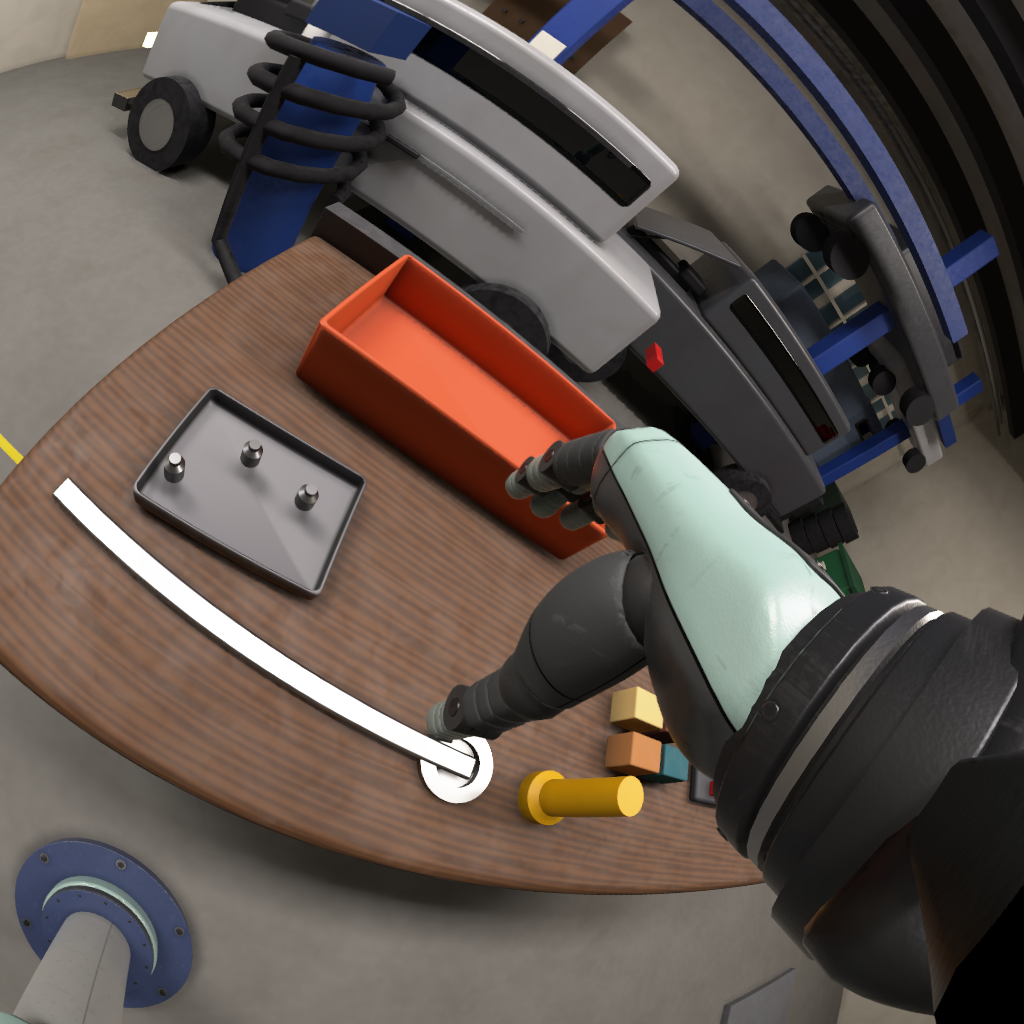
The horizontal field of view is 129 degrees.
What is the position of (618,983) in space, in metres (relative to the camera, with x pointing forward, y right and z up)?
(1.138, 0.447, -1.980)

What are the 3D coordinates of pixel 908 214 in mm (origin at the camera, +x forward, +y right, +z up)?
(1545, 2350, 1763)

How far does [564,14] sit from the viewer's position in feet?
4.243

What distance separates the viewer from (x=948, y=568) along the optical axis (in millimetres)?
4144

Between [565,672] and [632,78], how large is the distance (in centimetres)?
554.8

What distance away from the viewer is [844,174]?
1953mm

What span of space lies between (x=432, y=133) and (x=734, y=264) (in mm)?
1886

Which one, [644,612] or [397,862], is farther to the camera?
[397,862]

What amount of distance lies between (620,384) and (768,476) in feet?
4.702

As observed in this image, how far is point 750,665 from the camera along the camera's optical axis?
65mm

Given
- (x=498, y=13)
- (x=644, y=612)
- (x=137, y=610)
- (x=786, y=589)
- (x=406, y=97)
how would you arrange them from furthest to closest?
(x=498, y=13) → (x=406, y=97) → (x=137, y=610) → (x=644, y=612) → (x=786, y=589)

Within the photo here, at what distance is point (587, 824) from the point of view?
502 mm

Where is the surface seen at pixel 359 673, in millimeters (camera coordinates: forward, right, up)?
(426, -155, -164)

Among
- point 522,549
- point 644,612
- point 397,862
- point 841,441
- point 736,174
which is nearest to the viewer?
point 644,612

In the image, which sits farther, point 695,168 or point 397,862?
point 695,168

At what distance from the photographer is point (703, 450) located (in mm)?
4015

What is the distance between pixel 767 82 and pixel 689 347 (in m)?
2.063

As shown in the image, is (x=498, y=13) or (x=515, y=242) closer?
(x=515, y=242)

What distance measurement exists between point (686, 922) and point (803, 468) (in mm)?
3255

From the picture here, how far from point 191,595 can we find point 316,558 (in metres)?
0.141

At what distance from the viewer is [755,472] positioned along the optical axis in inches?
129.52

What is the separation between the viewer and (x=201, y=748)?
29.3cm

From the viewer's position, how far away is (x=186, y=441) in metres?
0.397
